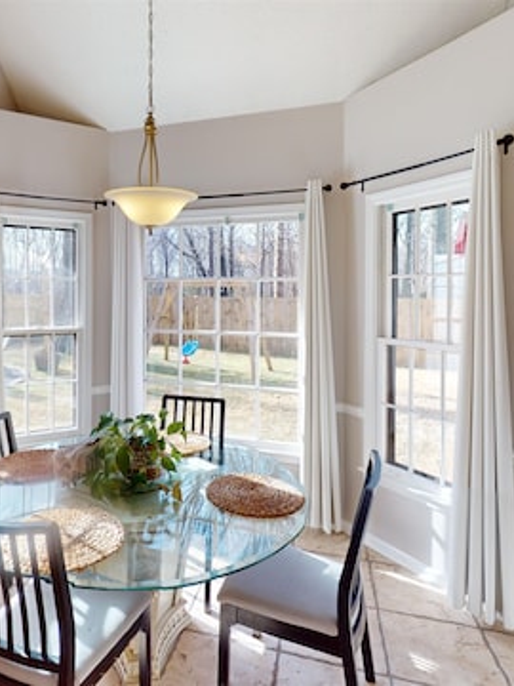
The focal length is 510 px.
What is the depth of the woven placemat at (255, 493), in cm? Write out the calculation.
Edge pixels: (205, 490), (305, 503)
Actual size ≈ 40.9 cm
Apparent size = √((305 - 205)² + (503 - 490)²) = 101 px
Distance from the camera = focal length · actual size / apparent size = 510 · 40.9 / 101 = 206.5 cm
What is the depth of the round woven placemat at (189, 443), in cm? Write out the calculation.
Edge pixels: (170, 444), (210, 441)
Actual size ≈ 21.2 cm
Apparent size = √((210 - 170)² + (444 - 441)²) = 40 px
Distance from the camera = focal length · actual size / apparent size = 510 · 21.2 / 40 = 270.3 cm
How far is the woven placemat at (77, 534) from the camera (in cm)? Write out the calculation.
Edge pixels: (37, 539), (124, 539)
Actual size ≈ 30.5 cm
Apparent size = 124 - 37 = 87 px
Distance from the camera = focal length · actual size / apparent size = 510 · 30.5 / 87 = 178.8 cm
